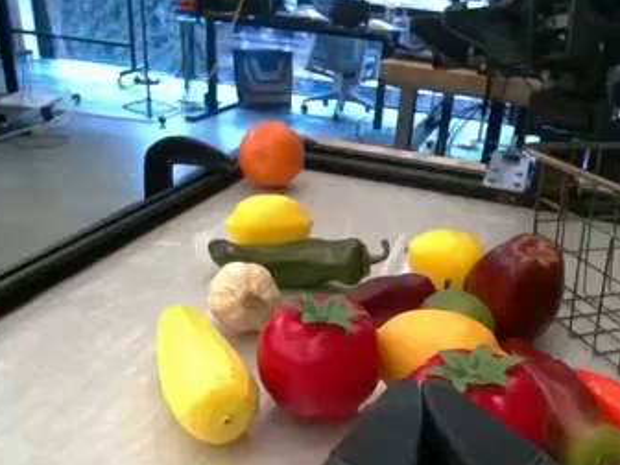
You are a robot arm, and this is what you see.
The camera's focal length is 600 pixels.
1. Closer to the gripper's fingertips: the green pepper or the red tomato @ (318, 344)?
red tomato
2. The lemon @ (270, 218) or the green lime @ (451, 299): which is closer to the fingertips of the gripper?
green lime
